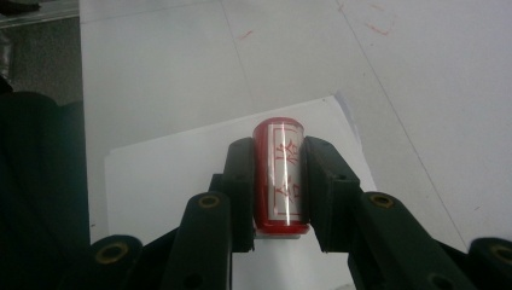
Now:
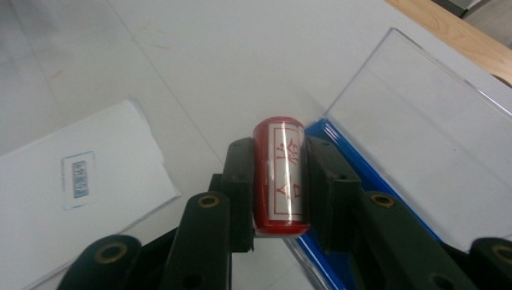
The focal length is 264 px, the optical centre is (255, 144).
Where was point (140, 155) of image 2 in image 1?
hidden
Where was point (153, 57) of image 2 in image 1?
[366, 43]
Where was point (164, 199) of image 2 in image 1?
hidden
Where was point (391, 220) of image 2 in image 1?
on the gripper
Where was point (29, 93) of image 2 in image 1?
[213, 52]
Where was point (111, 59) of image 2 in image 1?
[312, 31]
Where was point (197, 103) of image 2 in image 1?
[424, 129]
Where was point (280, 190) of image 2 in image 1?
moved
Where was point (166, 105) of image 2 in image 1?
[381, 120]
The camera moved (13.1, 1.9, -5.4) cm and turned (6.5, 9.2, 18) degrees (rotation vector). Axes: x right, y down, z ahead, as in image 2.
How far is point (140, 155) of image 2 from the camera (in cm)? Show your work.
Same point in image 1: hidden, so can't triangulate
Depth ~ 21.4 cm
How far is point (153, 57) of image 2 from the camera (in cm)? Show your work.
Same point in image 1: (366, 43)
Lens distortion: small
With the camera's turn undone = (366, 43) rotated by (-6.5, -9.2, -18) degrees = (288, 59)
Shift in x = 288 - 153 = 135 px
Pixels from centre = 288 - 255 = 33 px
Depth = (focal length * move right - pixels from centre * move ahead) / shift = (264 * 13.1 - 33 * (-5.4)) / 135 = (3458.4 - (-178.2)) / 135 = 3636.6 / 135 = 26.9 cm
